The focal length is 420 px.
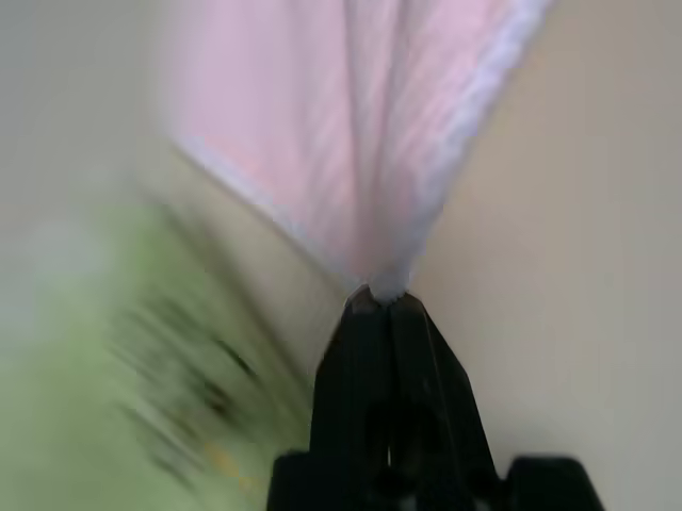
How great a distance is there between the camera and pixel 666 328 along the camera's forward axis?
5.72 inches

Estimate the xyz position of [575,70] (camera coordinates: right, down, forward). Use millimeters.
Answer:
(100, -82, 178)

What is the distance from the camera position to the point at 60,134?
0.730 feet

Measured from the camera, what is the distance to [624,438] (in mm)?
139

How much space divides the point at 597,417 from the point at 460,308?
2.27 inches

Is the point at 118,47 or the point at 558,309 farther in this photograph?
the point at 118,47

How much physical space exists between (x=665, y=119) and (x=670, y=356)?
92 mm

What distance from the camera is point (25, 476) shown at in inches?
4.96

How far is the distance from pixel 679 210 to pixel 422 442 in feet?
0.478

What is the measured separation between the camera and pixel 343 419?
2.89 inches

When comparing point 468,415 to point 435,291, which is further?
point 435,291

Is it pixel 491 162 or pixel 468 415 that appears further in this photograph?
pixel 491 162

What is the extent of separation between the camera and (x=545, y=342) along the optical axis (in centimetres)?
15.2

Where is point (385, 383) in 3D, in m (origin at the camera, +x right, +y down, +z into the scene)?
(0.008, 0.024, 0.081)

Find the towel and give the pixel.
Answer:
(362, 137)

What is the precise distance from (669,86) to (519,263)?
9.6 cm

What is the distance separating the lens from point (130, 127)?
0.702 feet

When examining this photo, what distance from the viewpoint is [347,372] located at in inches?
3.30
